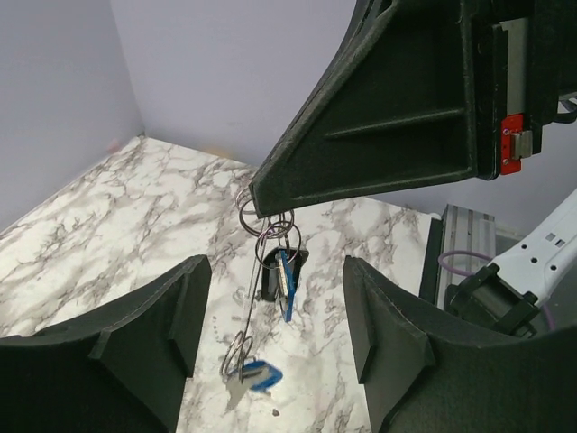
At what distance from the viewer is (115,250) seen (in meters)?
0.601

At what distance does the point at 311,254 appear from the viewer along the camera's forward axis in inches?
24.12

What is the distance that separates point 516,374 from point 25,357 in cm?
6.2

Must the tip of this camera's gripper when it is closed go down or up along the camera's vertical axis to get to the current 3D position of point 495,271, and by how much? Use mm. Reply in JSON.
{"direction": "down", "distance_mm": 39}

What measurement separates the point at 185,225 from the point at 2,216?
323 millimetres

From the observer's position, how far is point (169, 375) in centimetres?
9.9

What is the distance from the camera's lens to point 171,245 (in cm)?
61.5

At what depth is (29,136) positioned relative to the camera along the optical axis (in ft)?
2.065

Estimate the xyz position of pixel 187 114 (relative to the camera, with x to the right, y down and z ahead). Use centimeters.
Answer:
(-24.0, -24.7, 81.5)

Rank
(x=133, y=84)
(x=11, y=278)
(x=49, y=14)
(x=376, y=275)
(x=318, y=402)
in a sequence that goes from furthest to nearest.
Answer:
1. (x=133, y=84)
2. (x=49, y=14)
3. (x=11, y=278)
4. (x=318, y=402)
5. (x=376, y=275)

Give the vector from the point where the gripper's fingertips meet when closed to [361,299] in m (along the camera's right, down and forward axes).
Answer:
(0.029, 0.006, -0.037)

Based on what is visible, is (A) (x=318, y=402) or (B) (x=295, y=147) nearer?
(B) (x=295, y=147)

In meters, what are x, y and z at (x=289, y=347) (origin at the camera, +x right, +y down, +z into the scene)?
(-0.002, 0.176, 0.490)

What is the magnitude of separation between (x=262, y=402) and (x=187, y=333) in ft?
1.216

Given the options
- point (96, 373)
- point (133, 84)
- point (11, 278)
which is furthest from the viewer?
point (133, 84)

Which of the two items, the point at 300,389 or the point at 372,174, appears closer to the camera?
the point at 372,174

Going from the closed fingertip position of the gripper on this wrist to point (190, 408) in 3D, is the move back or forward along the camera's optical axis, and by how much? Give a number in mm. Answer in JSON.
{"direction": "forward", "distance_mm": 278}

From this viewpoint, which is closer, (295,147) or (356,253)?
(295,147)

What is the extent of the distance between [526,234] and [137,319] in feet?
2.583

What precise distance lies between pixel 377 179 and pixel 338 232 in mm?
524

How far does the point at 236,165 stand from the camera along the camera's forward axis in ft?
2.609

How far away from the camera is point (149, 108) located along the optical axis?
845mm

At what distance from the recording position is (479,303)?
401mm

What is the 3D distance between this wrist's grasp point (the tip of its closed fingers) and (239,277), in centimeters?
43.6

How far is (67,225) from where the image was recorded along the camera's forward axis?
0.639 m

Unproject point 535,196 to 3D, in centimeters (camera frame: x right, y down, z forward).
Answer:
(45.2, -4.6, 64.9)

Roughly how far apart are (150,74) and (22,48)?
0.797ft
